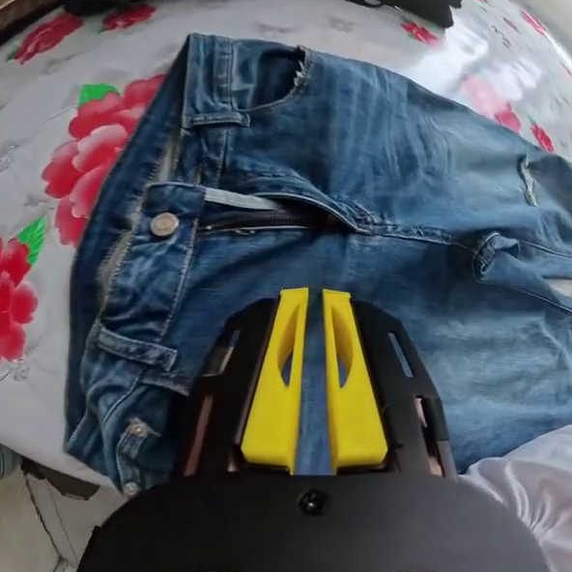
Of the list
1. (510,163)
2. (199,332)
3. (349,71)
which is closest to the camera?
(199,332)

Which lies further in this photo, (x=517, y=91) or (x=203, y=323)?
(x=517, y=91)

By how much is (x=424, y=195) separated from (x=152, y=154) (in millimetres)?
283

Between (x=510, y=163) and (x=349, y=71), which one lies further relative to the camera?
(x=510, y=163)

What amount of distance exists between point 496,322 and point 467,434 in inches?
5.38

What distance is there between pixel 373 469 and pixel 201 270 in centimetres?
17.3

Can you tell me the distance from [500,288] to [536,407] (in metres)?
0.203

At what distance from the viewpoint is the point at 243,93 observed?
0.805 ft

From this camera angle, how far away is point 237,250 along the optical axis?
200 millimetres

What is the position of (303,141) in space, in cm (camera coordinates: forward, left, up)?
(24.2, -1.4, 13.9)

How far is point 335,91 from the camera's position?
239mm

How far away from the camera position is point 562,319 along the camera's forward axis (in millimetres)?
289

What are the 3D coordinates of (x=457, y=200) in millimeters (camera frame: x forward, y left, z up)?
(272, -201, 104)

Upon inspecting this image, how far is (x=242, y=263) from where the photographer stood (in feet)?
0.646

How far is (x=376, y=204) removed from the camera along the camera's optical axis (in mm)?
243

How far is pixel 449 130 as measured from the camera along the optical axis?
29.2cm

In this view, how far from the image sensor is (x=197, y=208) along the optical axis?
19.4 cm

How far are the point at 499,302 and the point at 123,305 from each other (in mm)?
382

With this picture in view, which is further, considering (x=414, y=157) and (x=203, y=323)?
(x=414, y=157)

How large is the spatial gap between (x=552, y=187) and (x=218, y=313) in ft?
1.954

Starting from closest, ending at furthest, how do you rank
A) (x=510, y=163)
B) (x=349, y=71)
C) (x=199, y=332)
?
1. (x=199, y=332)
2. (x=349, y=71)
3. (x=510, y=163)

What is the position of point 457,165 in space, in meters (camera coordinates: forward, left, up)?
(0.285, -0.216, 0.158)

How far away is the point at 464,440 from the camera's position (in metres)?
0.229
